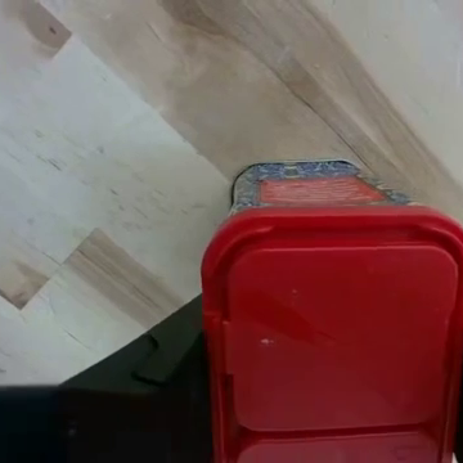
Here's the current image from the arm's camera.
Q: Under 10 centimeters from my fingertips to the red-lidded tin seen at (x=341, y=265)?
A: yes
